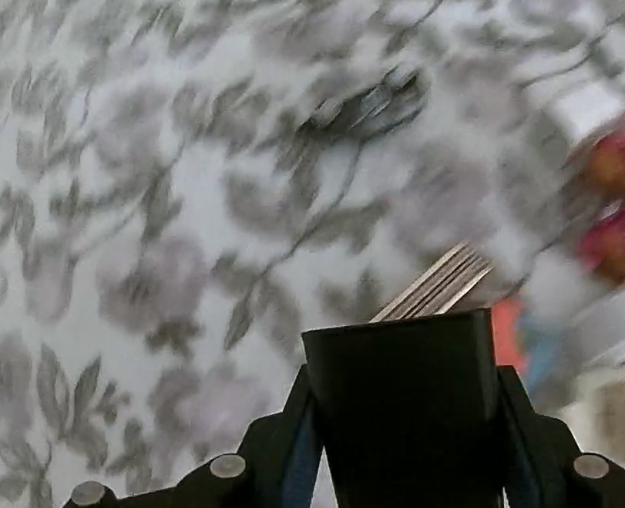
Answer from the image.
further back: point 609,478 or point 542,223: point 542,223
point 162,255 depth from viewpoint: 10.3 in
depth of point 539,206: 9.0 in
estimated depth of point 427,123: 10.2 in
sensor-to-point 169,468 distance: 8.7 in
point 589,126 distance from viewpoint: 7.9 in
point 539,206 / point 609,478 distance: 7.6 in
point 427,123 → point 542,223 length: 3.4 in
